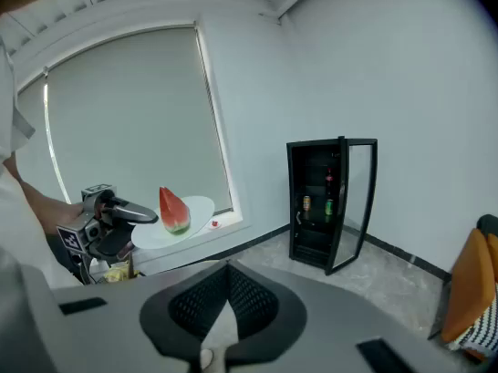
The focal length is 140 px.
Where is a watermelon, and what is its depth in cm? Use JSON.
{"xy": [174, 212], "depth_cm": 17.5}
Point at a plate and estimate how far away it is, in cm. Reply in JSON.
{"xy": [146, 236], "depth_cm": 18.4}
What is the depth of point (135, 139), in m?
1.001
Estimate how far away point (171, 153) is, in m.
1.140
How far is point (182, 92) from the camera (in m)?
1.038
